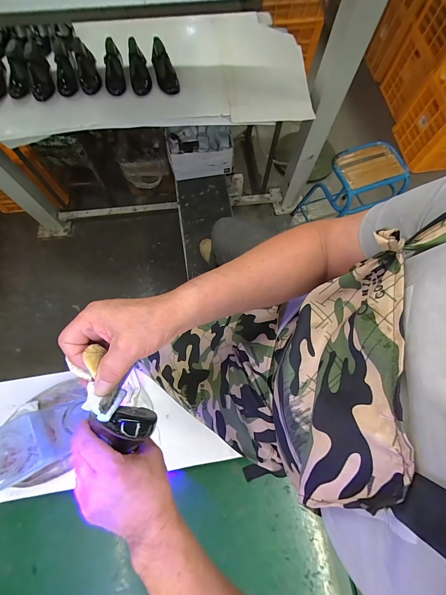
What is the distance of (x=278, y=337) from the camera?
0.442 meters

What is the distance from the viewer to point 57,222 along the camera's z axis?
153.7cm

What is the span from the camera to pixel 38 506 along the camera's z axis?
1.943 feet

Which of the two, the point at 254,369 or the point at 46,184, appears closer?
the point at 254,369

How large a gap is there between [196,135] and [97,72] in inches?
17.16

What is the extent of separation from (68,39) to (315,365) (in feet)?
4.699

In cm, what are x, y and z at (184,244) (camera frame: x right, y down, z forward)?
(-18.3, -25.1, 124.1)

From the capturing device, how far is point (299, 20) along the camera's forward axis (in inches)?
57.46

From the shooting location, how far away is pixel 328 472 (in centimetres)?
19.1

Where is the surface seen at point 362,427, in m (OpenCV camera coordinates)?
(0.100, 0.093, 0.187)

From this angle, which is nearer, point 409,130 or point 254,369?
point 254,369

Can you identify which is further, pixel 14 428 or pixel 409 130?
pixel 409 130

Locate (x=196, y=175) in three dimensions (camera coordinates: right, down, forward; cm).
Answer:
(-13.0, -60.5, 130.4)

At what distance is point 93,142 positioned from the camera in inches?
57.91

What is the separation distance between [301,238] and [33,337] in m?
1.566

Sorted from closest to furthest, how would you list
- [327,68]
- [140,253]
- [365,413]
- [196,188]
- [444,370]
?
1. [444,370]
2. [365,413]
3. [327,68]
4. [196,188]
5. [140,253]

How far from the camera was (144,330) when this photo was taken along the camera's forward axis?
25.6cm

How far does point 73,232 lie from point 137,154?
0.605m

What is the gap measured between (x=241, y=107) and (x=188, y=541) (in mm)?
1156

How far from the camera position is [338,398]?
219 millimetres

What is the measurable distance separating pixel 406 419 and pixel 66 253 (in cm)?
175.0

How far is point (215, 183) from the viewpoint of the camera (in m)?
1.288

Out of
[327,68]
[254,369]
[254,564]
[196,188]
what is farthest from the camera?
[196,188]
